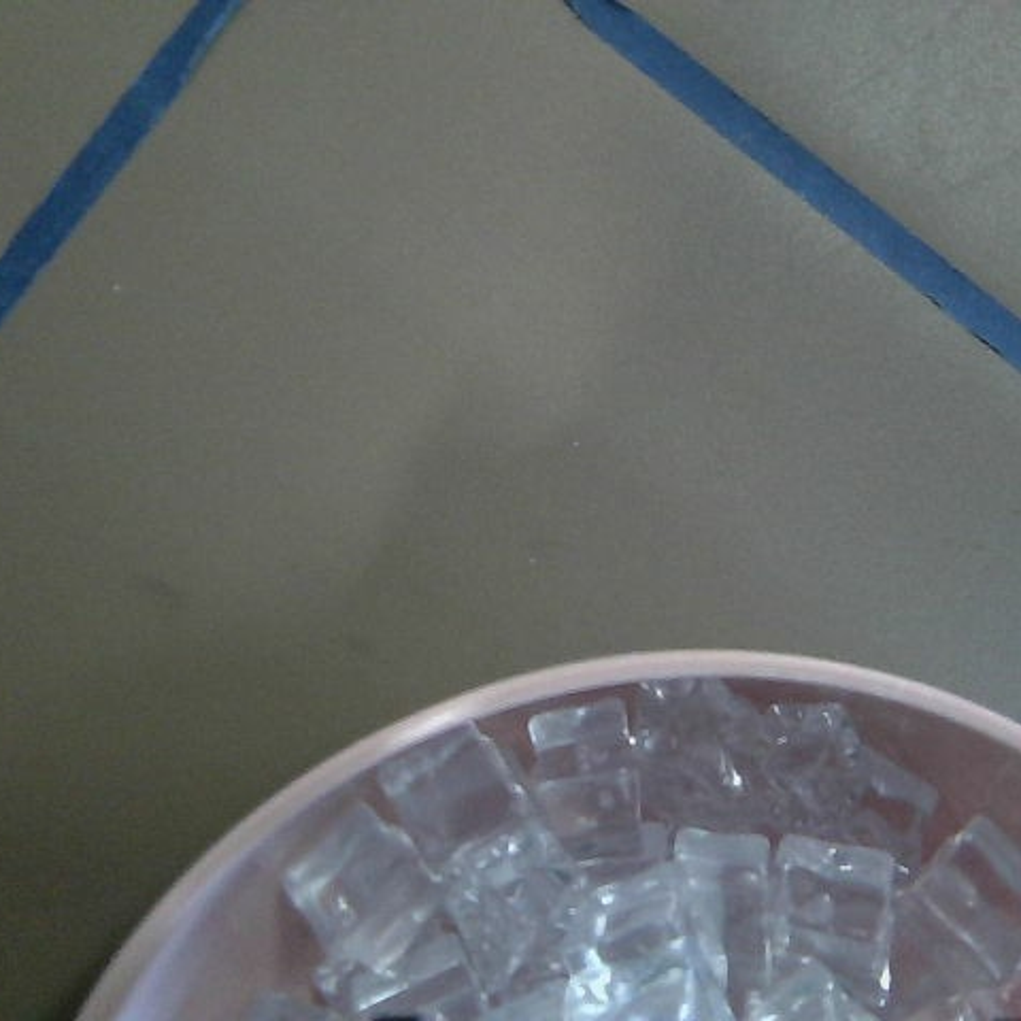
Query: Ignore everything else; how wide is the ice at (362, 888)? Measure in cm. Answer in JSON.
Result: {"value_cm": 2.7}
